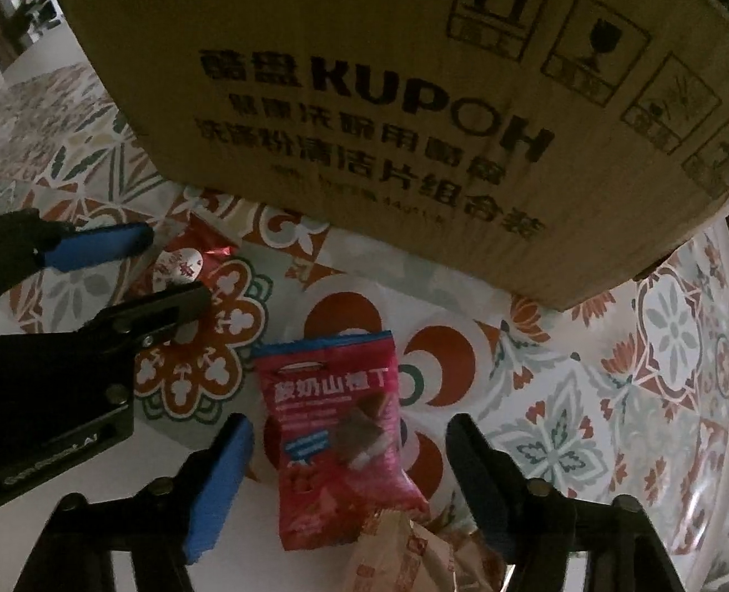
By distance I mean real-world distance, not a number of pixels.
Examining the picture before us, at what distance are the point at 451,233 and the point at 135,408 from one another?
159mm

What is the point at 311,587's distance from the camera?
0.105 meters

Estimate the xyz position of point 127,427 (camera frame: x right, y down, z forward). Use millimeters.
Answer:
(-66, 35, 73)

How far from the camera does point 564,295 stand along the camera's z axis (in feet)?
0.436

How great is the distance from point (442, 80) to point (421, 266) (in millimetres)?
97

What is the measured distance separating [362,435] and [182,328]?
9.4 centimetres

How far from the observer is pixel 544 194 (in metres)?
0.088

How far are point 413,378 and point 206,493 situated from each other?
95mm

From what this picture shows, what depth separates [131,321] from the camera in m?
0.097

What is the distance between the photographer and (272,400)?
120 mm

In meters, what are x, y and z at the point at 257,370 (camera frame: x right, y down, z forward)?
(-0.043, 0.029, 0.130)

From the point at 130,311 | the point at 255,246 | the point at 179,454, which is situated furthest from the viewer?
the point at 255,246

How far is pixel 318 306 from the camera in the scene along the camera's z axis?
14.9cm

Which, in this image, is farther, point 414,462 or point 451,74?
point 414,462

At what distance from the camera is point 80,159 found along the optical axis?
0.180 meters

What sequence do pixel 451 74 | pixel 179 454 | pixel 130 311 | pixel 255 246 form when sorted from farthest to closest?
pixel 255 246 > pixel 179 454 > pixel 130 311 > pixel 451 74

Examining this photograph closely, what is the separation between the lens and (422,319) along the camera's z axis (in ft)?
0.490

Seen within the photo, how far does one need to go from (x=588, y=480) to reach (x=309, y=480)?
0.137m

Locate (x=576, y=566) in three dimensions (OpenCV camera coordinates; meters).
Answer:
(0.113, 0.135, 0.109)

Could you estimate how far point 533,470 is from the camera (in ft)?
0.420

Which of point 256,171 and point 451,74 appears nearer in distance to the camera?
point 451,74

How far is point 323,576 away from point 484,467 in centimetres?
9.1
